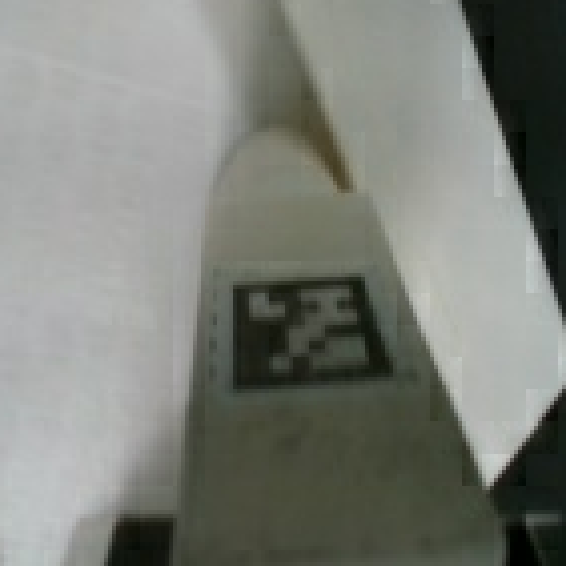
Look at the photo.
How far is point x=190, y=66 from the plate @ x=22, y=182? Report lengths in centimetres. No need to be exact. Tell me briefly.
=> Close to 4 cm.
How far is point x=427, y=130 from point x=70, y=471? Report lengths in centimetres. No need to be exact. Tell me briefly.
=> Close to 9 cm.
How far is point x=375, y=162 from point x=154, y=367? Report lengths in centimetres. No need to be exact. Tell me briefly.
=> Close to 6 cm.
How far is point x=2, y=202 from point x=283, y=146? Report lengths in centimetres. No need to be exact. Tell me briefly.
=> Close to 6 cm.
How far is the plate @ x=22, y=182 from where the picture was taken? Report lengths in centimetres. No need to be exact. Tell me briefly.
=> Looks like 14 cm.
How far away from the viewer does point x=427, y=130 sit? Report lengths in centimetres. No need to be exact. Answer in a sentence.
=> That's 12 cm.
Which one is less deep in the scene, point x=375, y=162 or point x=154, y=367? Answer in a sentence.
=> Point x=375, y=162 is nearer the lens.
